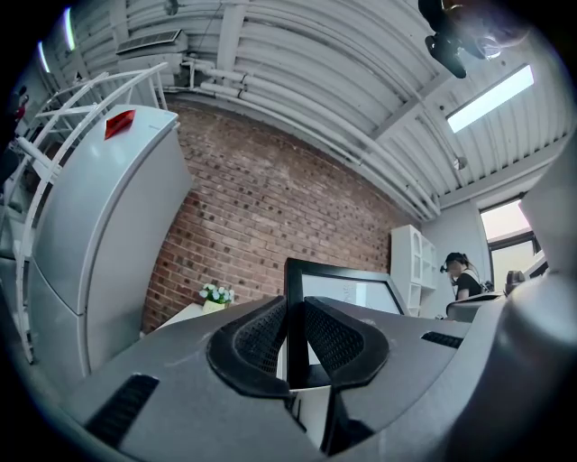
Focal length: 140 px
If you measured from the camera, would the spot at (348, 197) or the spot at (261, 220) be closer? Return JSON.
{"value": "spot at (261, 220)"}

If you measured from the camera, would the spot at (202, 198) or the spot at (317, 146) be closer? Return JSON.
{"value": "spot at (202, 198)"}

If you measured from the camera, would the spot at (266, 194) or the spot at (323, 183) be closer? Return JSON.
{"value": "spot at (266, 194)"}

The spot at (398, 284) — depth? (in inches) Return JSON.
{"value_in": 46.0}

